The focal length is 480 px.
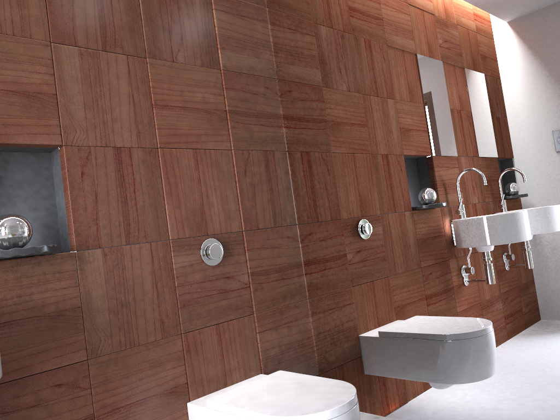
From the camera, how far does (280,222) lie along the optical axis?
199cm

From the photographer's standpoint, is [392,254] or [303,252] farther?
[303,252]

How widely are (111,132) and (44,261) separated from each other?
1.49 ft

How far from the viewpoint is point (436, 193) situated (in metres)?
1.59

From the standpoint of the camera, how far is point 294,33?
2.01 meters

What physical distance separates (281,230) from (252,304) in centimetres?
33

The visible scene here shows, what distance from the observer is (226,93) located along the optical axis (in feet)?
6.20

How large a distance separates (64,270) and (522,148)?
1.36 metres

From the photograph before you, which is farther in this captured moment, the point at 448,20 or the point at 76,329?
the point at 448,20

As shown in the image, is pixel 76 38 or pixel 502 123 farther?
pixel 76 38

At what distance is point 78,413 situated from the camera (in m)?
1.38

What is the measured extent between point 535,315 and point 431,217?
1.38ft

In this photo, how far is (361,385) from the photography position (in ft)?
6.12

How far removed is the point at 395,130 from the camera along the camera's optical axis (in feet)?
5.54

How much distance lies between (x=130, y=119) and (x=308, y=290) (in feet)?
3.23

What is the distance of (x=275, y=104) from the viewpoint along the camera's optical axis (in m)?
2.07

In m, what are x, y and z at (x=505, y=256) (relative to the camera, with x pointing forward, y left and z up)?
(1.44, -0.67, -0.14)

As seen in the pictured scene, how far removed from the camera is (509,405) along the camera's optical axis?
1460 millimetres

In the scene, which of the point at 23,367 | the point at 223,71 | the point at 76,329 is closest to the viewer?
the point at 23,367

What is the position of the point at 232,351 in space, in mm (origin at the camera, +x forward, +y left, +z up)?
(1755, 171, -514)

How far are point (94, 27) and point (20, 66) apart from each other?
0.94 ft

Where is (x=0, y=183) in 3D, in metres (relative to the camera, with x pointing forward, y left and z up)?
(1.42, 0.82, 0.08)

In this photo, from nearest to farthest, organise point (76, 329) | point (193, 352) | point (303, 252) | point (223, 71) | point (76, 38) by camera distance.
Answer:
point (76, 329) → point (76, 38) → point (193, 352) → point (223, 71) → point (303, 252)
